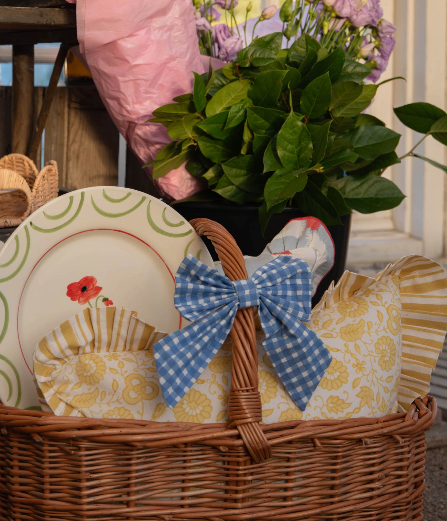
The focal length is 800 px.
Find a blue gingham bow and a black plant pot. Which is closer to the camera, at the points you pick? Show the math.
Blue gingham bow: at (219, 316), depth ≈ 74.1 cm
Black plant pot: at (253, 236), depth ≈ 110.6 cm
Comparison: 74.1 < 110.6
Closer: blue gingham bow
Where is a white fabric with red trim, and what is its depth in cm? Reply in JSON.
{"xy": [299, 247], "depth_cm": 87.0}
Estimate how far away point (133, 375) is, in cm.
75.2
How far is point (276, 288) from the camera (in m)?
0.767
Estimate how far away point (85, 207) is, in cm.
83.8
